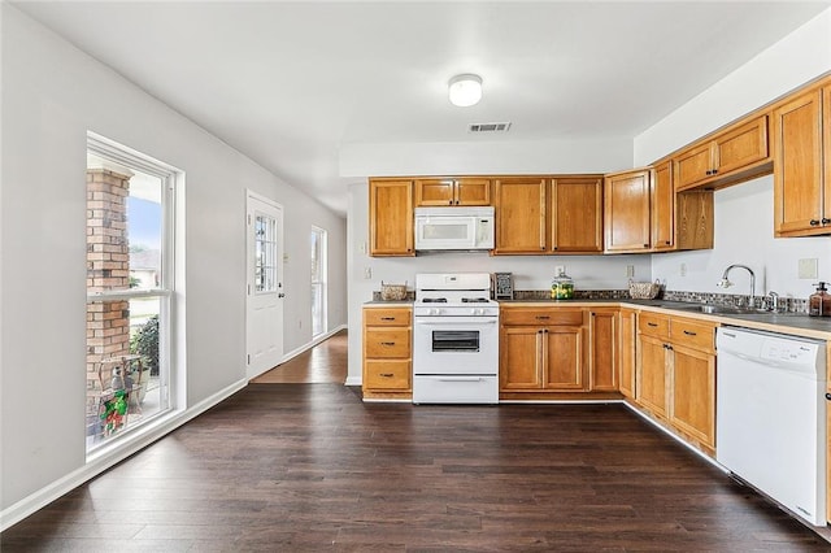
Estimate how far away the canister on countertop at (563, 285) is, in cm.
423.0
